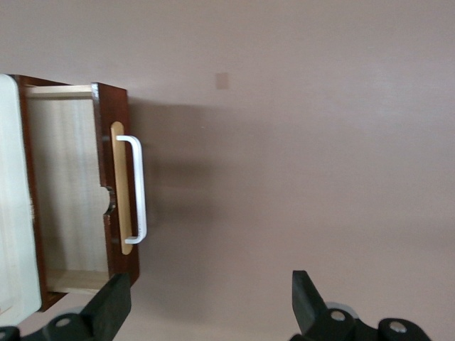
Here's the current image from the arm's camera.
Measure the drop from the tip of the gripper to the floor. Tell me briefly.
The tool tip's height over the floor is 37 centimetres.
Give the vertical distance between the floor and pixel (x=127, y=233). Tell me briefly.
Measured up from the floor, pixel (x=127, y=233) is at 14 centimetres.
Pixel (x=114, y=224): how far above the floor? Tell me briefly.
Measured up from the floor, pixel (x=114, y=224) is at 17 centimetres.
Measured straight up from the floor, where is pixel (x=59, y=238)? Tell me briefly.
Relative to the floor, the height of pixel (x=59, y=238) is 15 centimetres.
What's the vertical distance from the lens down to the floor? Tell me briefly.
The camera is 52 centimetres above the floor.
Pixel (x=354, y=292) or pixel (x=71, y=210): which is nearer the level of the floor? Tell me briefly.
The one that's lower is pixel (x=354, y=292).
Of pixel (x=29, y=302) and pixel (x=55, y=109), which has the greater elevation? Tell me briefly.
Of pixel (x=29, y=302) and pixel (x=55, y=109), pixel (x=29, y=302) is higher.
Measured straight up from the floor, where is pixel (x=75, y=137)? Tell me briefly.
Measured up from the floor, pixel (x=75, y=137) is at 13 centimetres.
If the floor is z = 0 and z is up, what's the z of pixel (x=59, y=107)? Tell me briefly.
Measured up from the floor, pixel (x=59, y=107) is at 14 centimetres.
